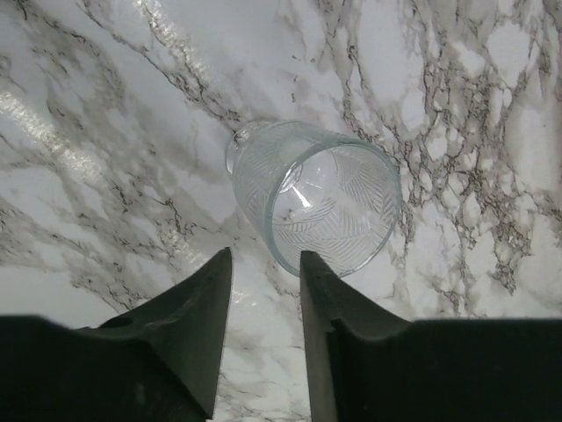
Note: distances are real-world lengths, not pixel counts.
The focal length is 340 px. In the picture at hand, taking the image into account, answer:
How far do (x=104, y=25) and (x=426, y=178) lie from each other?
0.271m

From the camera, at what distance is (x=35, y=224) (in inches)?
8.51

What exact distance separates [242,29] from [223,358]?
0.869ft

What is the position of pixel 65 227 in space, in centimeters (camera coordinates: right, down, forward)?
(-14.3, 0.8, 22.3)

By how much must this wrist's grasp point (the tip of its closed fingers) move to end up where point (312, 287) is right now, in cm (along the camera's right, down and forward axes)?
(1.5, 0.3, -4.7)

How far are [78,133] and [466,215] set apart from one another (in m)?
0.346

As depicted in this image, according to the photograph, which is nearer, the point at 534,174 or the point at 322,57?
the point at 322,57

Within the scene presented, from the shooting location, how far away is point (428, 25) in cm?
25.8

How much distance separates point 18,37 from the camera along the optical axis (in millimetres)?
181

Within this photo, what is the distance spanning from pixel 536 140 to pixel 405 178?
0.518 feet

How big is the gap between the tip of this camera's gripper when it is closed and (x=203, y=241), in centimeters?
12.3

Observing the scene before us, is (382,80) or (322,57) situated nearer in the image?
(322,57)

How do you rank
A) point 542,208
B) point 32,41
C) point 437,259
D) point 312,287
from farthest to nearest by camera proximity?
point 542,208 → point 437,259 → point 32,41 → point 312,287

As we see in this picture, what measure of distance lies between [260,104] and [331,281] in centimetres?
16.7

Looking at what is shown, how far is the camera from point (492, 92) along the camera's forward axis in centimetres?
30.2

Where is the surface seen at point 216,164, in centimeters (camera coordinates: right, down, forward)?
(-4.7, -3.5, 24.2)

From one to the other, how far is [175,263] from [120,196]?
0.064 meters

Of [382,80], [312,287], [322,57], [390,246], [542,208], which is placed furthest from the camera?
[542,208]

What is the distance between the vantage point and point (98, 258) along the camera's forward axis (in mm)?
238

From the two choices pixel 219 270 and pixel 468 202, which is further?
pixel 468 202

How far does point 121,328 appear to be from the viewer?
0.069m

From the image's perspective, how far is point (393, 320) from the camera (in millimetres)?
75

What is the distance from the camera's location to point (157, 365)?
0.188 feet

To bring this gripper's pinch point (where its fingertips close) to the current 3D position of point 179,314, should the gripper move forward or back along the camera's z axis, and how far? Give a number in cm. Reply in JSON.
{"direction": "back", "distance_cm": 7.0}

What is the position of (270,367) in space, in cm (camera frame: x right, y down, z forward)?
(-1.2, 14.8, 33.3)

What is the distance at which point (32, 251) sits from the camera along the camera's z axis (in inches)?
8.71

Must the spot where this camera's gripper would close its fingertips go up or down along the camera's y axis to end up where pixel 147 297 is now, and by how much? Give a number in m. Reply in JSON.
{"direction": "down", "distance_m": 0.044}
